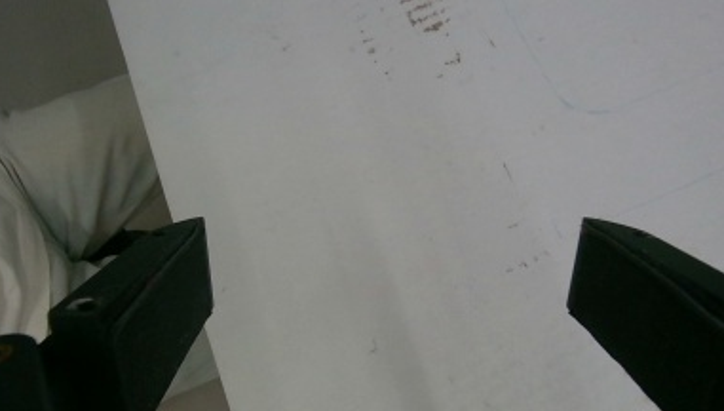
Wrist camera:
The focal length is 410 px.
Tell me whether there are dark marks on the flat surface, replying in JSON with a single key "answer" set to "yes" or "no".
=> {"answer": "yes"}
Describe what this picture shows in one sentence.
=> Two black gripper fingers are held open over a scuffed white surface with nothing between them, and pale wrinkled fabric is visible at the left.
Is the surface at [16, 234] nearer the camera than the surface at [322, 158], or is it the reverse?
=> the surface at [322, 158]
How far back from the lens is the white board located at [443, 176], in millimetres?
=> 302 mm
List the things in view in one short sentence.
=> A marked white surface, two black gripper fingers and some pale wrinkled fabric are in view.
